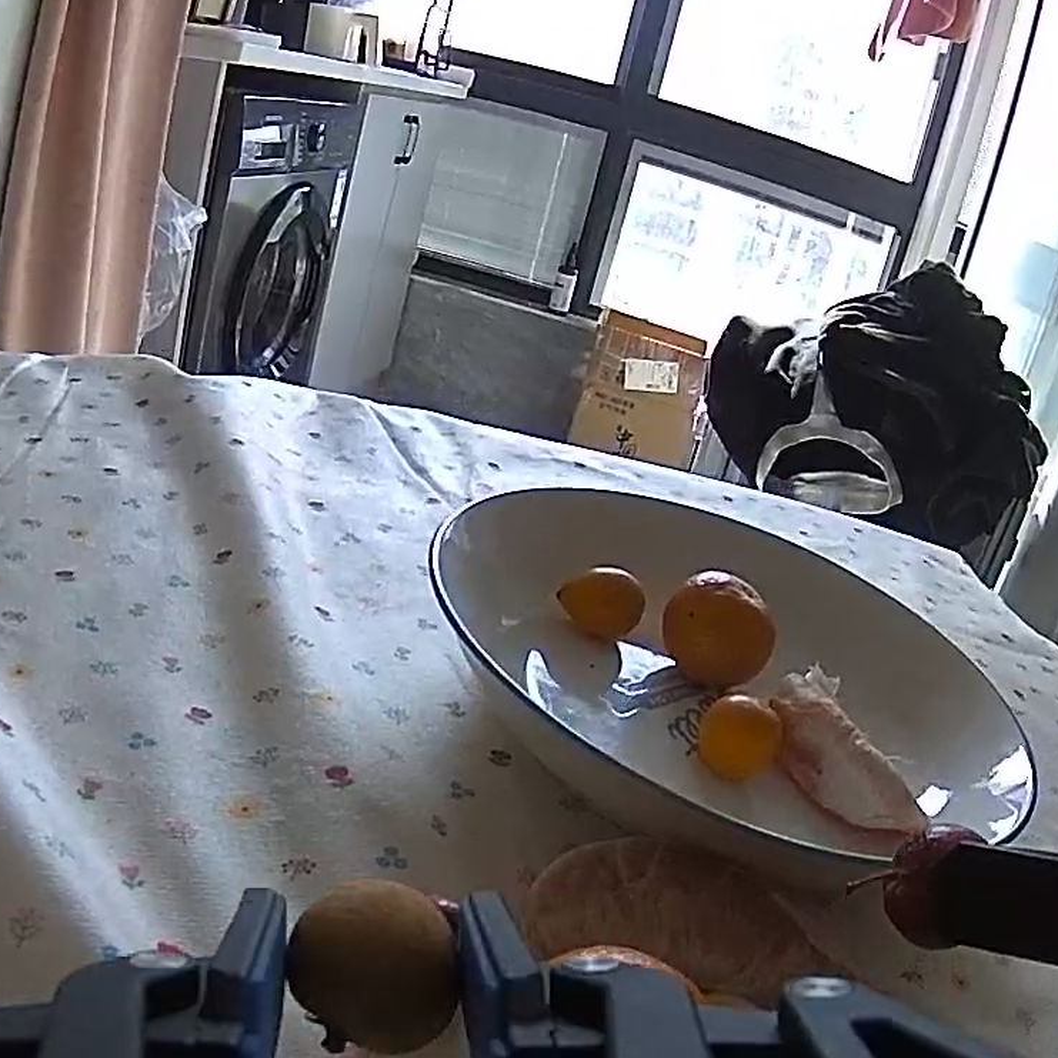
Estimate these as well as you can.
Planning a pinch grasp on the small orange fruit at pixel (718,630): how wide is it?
36 mm.
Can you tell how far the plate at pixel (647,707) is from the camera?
338 mm.
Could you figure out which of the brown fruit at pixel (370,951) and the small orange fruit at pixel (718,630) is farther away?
The small orange fruit.
